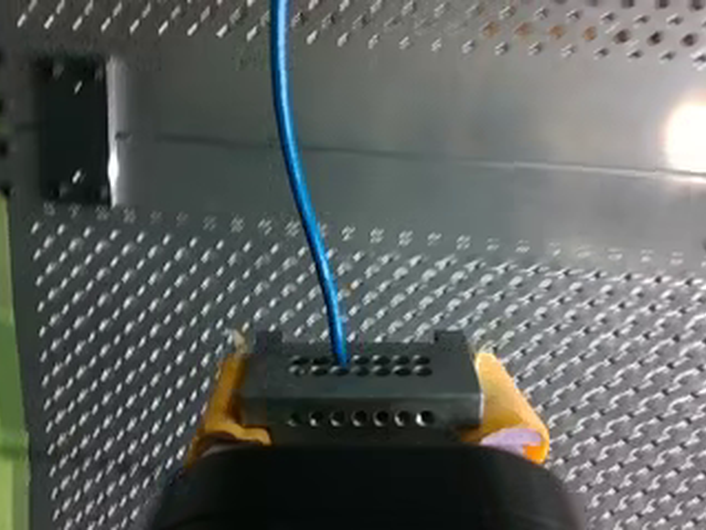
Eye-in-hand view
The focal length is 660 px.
Q1. Give me the range from the camera to the point at (18, 173). Roughly is fine.
A1. It's roughly 480 millimeters from the lens.

Q2. What's the distance from my viewpoint to the point at (568, 396)? Roughly is fine.
A2. The depth is 476 millimeters.

Q3. Range to the point at (504, 195)? Roughly is fine.
A3. Looks like 445 millimeters.

Q4. At what distance from the camera does the point at (193, 248) appear? Roughly is fine.
A4. Maybe 481 millimeters.

Q5. Guess how far the point at (131, 73) is from the lens. Roughly is fine.
A5. It's roughly 454 millimeters from the lens.

Q6. Along the viewing direction, how far away is the point at (621, 71)? Roughly is fine.
A6. Around 418 millimeters.

